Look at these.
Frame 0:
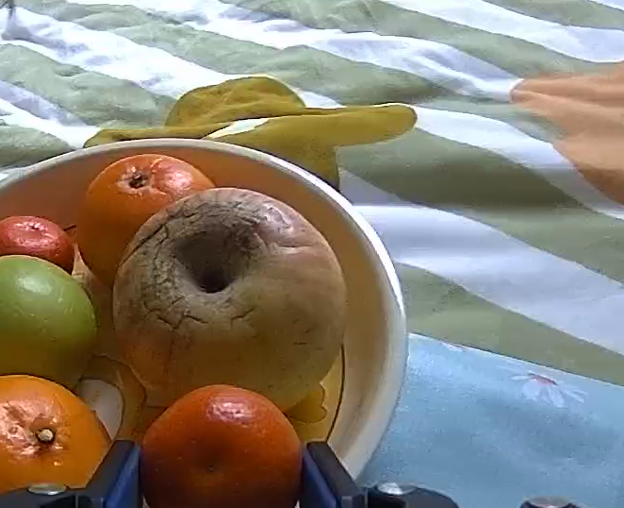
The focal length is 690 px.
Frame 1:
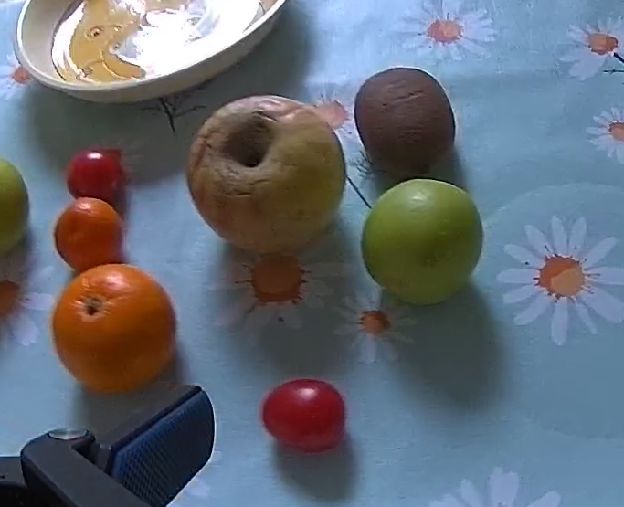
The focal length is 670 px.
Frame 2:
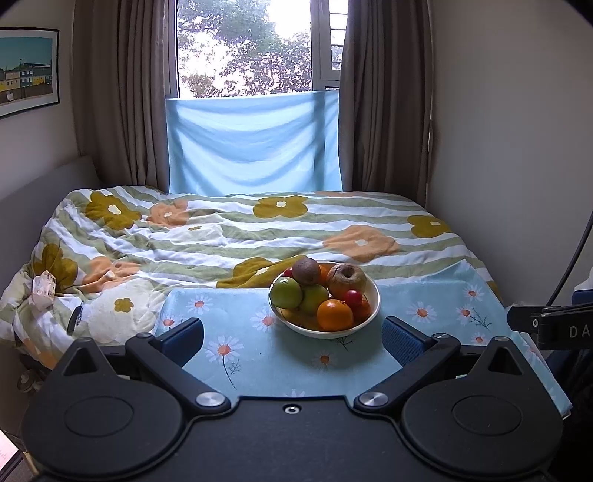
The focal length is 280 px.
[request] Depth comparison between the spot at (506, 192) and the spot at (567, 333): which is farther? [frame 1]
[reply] That would be the spot at (506, 192).
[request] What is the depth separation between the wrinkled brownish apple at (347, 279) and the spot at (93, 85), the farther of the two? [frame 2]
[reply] About 62.2 cm further away.
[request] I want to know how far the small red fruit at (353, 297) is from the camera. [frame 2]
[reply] Around 43.7 cm.
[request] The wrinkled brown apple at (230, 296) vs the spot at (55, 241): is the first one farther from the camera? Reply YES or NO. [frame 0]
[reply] NO
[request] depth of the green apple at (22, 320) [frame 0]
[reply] The depth is 20.7 cm.
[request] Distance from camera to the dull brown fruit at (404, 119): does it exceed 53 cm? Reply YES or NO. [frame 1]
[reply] NO
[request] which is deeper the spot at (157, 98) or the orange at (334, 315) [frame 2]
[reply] Probably the spot at (157, 98).
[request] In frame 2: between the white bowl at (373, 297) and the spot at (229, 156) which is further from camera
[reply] The more distant is the spot at (229, 156).
